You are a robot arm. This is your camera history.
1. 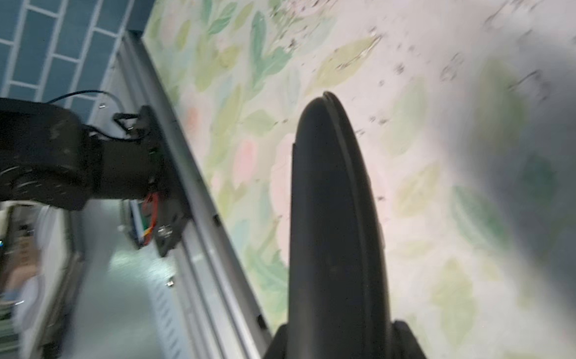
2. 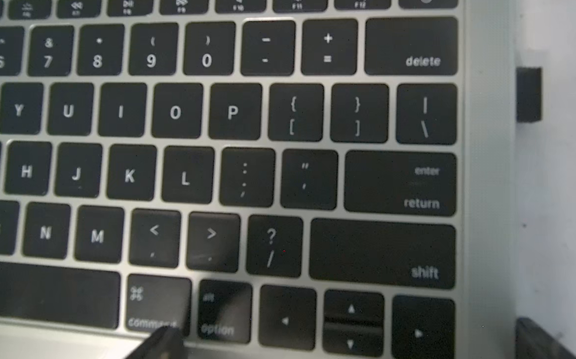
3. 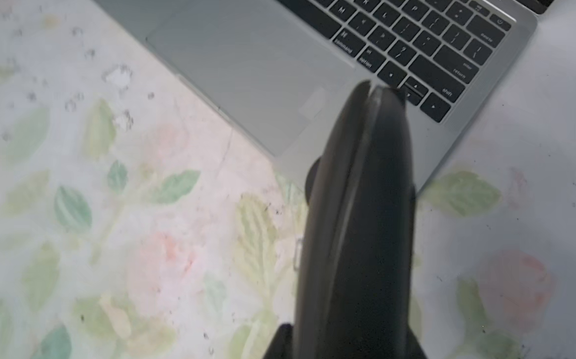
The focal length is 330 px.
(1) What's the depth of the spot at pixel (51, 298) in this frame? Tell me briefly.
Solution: Somewhere near 0.235 m.
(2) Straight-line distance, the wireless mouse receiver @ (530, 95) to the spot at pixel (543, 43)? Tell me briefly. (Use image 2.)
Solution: About 0.016 m, straight-line.
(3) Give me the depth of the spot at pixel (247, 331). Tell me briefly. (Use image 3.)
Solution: Roughly 0.215 m.
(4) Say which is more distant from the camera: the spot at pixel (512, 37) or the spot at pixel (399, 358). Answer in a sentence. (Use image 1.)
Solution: That's the spot at pixel (512, 37).
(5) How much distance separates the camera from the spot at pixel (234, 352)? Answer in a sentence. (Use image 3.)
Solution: Its depth is about 0.214 m.
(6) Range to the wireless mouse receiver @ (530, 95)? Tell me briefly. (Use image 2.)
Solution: Depth: 0.087 m.
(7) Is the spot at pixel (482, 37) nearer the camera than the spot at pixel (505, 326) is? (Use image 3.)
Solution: nope
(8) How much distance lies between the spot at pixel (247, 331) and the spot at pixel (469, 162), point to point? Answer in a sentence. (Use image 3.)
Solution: I'd say 0.177 m.
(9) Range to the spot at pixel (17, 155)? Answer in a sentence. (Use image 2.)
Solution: It's 0.125 m away.
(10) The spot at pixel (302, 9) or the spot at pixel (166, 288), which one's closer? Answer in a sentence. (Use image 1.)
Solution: Pretty sure it's the spot at pixel (302, 9).
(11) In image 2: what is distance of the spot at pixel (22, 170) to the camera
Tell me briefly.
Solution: Maybe 0.125 m.
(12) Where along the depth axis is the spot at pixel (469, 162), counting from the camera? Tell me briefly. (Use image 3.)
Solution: Roughly 0.218 m.
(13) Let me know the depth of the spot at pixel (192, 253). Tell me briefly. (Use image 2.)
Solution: Close to 0.107 m.
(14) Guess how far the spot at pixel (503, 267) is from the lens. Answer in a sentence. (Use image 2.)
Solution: The depth is 0.084 m.
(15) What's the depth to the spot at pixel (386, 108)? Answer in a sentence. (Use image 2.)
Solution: I'd estimate 0.092 m.
